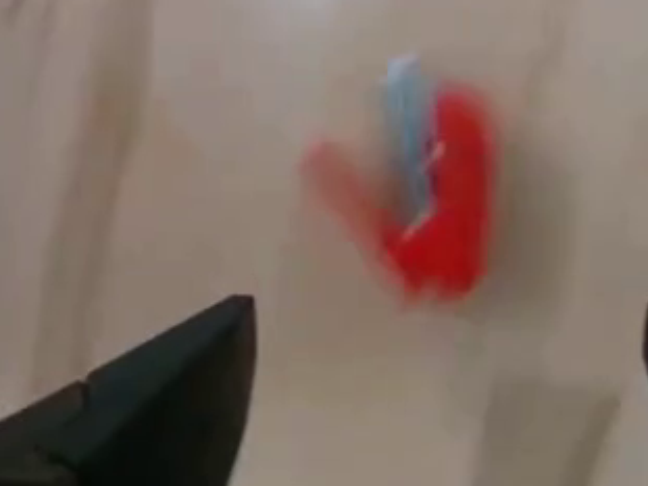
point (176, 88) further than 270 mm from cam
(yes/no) no
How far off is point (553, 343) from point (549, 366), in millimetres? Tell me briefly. About 6 mm apart.
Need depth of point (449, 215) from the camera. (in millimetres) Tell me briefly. Point (449, 215) sits about 134 mm away.
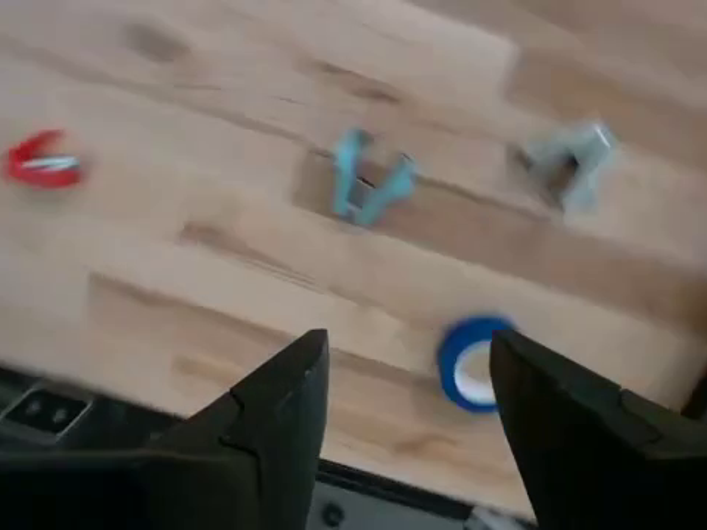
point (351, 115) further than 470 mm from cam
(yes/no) no
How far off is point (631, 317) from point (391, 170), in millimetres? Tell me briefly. About 196 mm apart.
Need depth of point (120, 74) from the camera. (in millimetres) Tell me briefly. Point (120, 74) sits about 297 mm away.
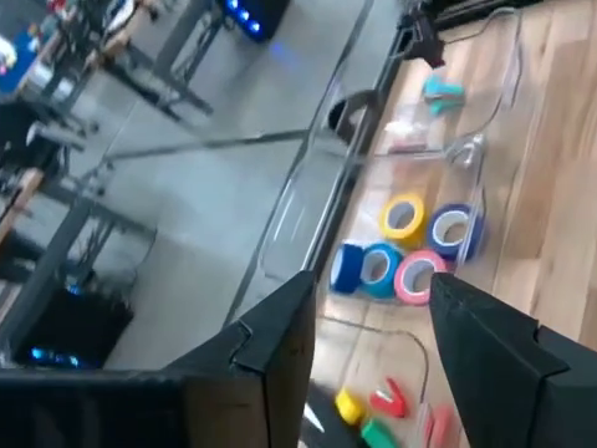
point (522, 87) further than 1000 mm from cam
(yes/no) no
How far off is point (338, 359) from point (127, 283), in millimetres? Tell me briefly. About 2954 mm apart.
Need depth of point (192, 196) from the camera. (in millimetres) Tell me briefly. Point (192, 196) sits about 3160 mm away.
